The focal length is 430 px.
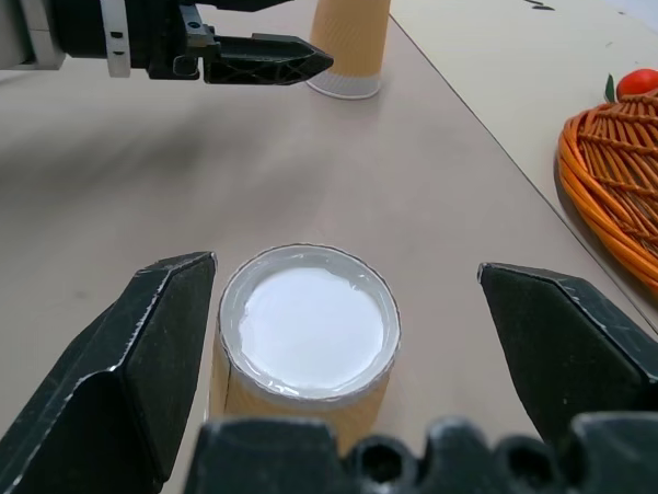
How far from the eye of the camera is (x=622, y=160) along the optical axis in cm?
28.2

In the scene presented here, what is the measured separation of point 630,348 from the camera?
0.203 feet

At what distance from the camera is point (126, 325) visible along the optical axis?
0.205 ft

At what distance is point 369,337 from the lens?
126 mm

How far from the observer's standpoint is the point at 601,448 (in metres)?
0.049

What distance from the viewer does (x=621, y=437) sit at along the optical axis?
0.164ft

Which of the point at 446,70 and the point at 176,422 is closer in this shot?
the point at 176,422

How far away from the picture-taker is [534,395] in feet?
0.267

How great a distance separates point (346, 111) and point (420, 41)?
0.193 m

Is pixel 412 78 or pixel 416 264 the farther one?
pixel 412 78

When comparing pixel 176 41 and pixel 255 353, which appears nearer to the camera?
pixel 255 353

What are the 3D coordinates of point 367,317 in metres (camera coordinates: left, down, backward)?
(-0.011, 0.021, -0.130)

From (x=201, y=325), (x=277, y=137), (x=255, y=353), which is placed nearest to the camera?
(x=201, y=325)

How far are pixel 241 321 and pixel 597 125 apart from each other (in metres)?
0.315

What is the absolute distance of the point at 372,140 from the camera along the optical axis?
1.099 ft

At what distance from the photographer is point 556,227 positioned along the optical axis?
297 millimetres

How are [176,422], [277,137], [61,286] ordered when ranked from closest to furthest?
1. [176,422]
2. [61,286]
3. [277,137]

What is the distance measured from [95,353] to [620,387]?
0.240ft

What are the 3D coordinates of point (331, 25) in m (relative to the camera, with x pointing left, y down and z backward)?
(-0.002, -0.168, -0.327)

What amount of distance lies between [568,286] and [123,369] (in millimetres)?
72

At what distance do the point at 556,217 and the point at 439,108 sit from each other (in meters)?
0.144

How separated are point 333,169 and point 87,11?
0.167 meters

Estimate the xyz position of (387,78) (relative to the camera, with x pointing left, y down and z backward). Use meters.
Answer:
(-0.055, -0.160, -0.411)
